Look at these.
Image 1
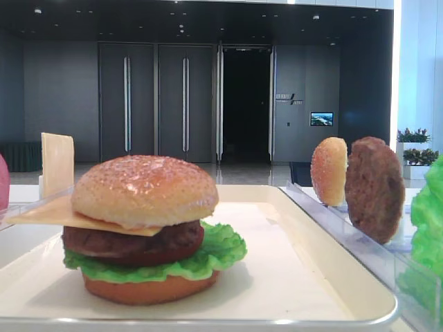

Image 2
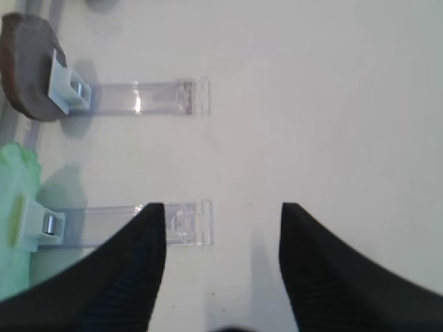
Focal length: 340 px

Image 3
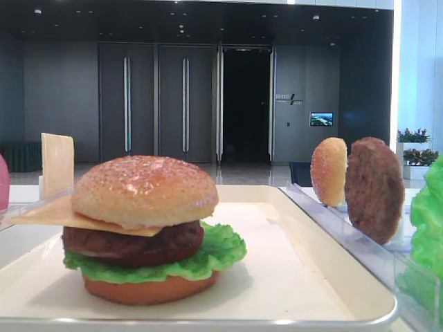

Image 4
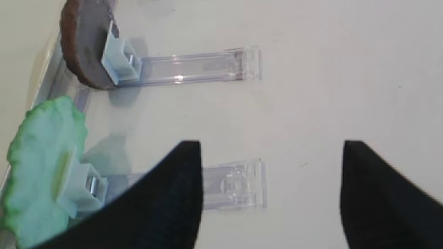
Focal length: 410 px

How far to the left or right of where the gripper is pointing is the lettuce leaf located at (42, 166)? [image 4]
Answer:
Left 14.7 centimetres.
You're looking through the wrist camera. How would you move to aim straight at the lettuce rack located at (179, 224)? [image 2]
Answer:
Left 3.7 centimetres; down 9.8 centimetres.
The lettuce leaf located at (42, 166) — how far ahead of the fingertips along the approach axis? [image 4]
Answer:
12.5 centimetres.
